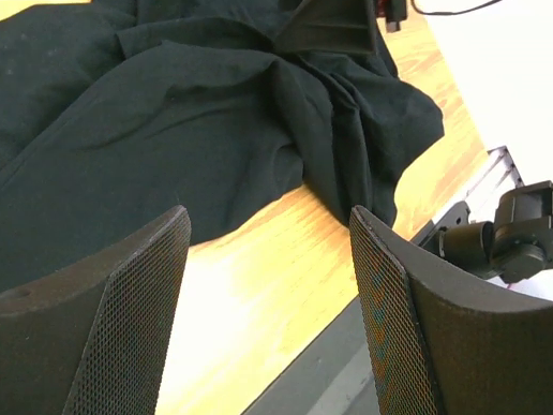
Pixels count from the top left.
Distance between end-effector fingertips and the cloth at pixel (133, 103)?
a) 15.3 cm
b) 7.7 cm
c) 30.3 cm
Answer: a
